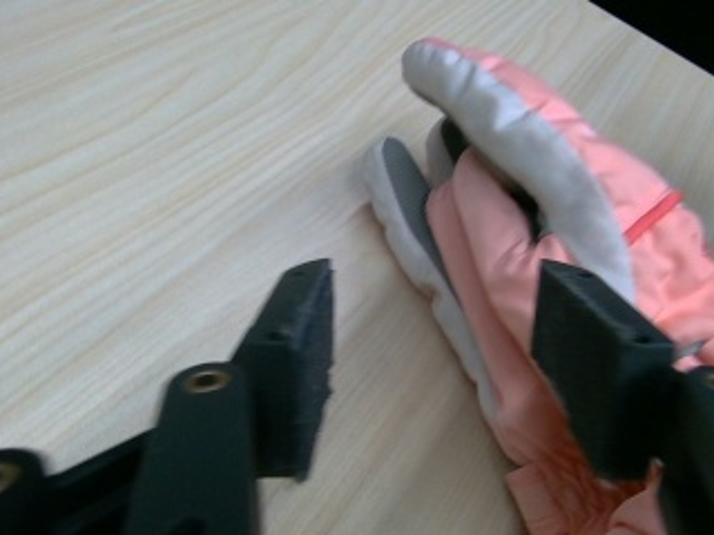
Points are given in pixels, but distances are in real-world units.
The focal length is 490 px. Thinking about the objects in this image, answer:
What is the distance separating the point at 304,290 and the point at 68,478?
0.044 meters

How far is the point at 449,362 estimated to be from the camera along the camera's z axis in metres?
0.193

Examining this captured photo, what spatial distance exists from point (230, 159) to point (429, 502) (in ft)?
0.547

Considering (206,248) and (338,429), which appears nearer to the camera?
(338,429)

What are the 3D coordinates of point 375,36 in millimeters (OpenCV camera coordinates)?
(12, -142, 297)

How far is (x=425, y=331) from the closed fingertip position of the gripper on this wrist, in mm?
88

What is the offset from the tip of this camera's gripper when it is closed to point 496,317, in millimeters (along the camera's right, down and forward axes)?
(30, 10, 52)

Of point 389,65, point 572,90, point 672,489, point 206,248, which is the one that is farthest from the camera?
point 572,90

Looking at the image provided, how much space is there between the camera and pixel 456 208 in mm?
176

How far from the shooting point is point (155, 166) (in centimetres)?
21.7

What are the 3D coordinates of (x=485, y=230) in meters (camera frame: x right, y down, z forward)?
(0.043, -0.012, 0.160)

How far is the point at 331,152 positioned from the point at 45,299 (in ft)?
0.438

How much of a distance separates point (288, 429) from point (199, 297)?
12.4cm

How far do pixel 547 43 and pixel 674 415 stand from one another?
33.4cm

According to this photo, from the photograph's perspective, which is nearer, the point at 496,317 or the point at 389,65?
the point at 496,317

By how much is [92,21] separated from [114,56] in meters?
0.029

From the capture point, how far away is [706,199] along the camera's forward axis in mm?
276

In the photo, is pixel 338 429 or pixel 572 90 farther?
pixel 572 90

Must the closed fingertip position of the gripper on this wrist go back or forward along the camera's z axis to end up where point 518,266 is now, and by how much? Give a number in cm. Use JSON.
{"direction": "forward", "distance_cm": 3.2}

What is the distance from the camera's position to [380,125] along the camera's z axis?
25.7cm

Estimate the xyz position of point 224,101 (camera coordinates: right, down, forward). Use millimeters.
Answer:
(-65, -82, 245)

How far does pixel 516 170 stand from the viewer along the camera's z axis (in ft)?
0.498

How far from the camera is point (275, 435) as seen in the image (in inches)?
2.99

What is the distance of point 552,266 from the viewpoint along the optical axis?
0.098 m

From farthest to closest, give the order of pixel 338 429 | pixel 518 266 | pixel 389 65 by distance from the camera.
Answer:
pixel 389 65
pixel 338 429
pixel 518 266

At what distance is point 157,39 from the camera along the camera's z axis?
260mm

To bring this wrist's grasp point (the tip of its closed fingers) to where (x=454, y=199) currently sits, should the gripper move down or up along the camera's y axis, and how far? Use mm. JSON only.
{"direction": "up", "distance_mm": 33}
